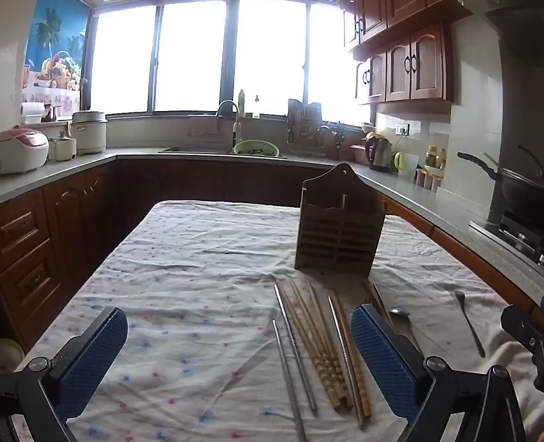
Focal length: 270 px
| point (183, 375) camera distance | 22.8 centimeters. |
| point (355, 366) depth (from camera) | 26.6 centimeters. |
| Distance (point (164, 75), point (350, 297)) | 238.0 centimeters. |
| point (350, 297) depth (from camera) | 40.3 centimeters. |
